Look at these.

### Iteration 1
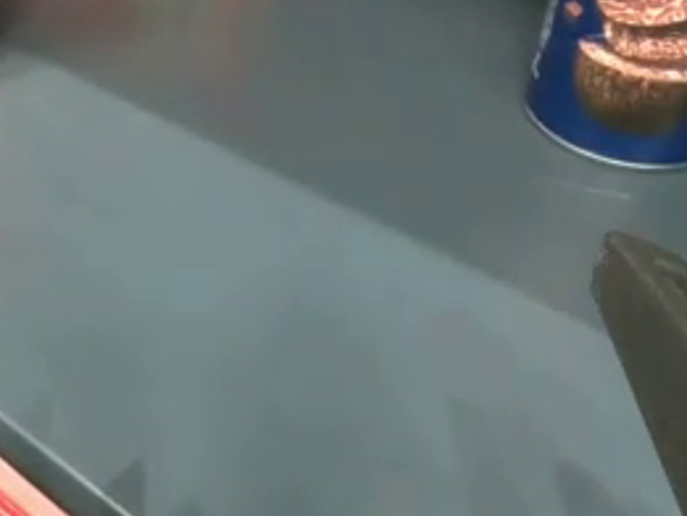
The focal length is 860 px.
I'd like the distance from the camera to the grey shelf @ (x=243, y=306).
25.9 cm
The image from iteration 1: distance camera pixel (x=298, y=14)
38.0 cm

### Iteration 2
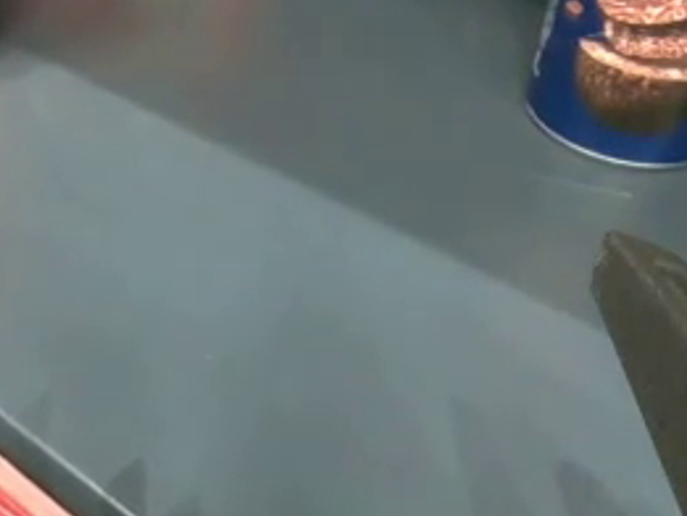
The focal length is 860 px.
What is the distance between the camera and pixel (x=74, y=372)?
23.5 cm

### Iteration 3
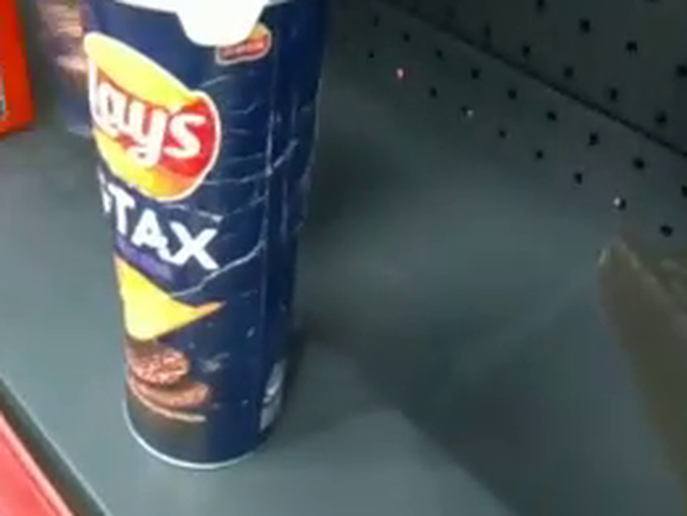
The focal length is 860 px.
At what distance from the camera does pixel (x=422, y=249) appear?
44.2 cm
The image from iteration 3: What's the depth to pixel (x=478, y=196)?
47.0 cm

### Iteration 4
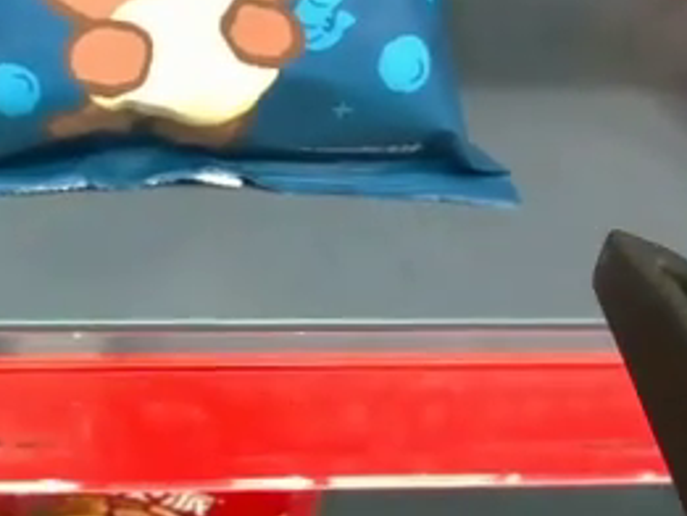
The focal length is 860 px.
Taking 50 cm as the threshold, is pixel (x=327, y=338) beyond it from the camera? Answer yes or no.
No
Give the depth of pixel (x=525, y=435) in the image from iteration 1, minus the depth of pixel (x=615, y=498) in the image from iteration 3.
-12.0 cm
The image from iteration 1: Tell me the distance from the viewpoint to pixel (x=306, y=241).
28.1 cm
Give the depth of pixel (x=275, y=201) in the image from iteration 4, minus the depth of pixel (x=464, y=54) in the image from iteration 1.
-8.6 cm
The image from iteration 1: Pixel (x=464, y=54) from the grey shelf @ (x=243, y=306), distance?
16.7 cm
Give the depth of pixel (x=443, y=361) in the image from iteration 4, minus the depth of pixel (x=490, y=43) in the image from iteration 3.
-21.0 cm
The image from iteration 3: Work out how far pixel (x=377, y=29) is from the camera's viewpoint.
51.2 cm
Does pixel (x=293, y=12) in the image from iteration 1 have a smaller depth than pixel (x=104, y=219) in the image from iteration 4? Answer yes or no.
No
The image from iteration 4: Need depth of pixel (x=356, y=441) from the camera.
24.9 cm
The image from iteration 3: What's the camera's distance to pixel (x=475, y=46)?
46.6 cm
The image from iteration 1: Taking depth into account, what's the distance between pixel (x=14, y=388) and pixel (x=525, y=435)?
13.7 cm
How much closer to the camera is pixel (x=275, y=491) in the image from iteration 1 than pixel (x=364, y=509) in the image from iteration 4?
42.9 cm
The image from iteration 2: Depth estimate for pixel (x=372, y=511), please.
21.7 cm
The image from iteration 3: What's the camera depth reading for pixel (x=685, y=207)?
41.9 cm
